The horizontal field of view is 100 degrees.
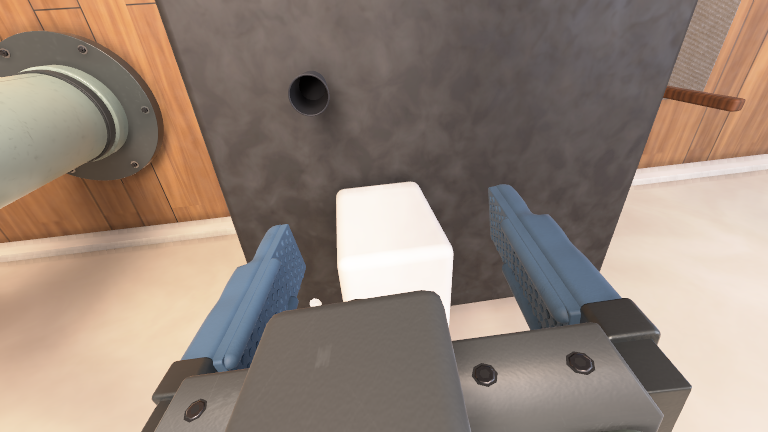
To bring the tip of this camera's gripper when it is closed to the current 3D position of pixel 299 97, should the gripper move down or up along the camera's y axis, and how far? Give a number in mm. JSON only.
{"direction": "up", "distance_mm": 176}

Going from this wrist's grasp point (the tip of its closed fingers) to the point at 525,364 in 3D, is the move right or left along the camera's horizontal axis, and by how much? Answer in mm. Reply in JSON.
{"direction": "right", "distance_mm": 24}

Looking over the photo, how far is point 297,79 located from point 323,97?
0.05 metres

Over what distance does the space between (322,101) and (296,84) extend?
41 mm

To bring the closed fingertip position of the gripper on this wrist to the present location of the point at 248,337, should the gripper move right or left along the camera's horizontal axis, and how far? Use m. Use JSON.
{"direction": "left", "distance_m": 0.046}

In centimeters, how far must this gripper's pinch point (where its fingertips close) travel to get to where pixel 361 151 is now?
40.8

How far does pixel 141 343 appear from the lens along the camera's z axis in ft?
2.83

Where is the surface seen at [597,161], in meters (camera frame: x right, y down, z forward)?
(0.411, -0.105, 0.621)

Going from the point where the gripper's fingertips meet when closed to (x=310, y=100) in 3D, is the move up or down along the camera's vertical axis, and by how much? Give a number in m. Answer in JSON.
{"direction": "up", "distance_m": 0.180}

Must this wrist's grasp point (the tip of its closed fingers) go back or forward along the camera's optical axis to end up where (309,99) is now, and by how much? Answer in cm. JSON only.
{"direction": "forward", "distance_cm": 32.8}

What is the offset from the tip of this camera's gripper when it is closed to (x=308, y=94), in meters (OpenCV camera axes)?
(-0.116, -0.189, 0.325)

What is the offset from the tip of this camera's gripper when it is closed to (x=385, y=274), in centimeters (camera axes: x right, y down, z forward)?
(-0.1, 6.6, 24.4)

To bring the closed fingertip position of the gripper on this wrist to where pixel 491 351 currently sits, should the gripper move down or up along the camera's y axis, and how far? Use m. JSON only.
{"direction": "down", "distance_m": 0.021}

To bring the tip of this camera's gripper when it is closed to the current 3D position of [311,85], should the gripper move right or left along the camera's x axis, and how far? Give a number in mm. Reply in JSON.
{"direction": "left", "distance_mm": 110}

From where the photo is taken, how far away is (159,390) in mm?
85

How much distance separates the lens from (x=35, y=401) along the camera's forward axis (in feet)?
2.42

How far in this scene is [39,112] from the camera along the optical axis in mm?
808

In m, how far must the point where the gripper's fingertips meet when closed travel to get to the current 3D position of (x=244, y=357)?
0.08

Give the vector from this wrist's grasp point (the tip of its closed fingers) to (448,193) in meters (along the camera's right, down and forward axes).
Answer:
(0.119, -0.049, 0.453)

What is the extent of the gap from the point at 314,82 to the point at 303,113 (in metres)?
0.08
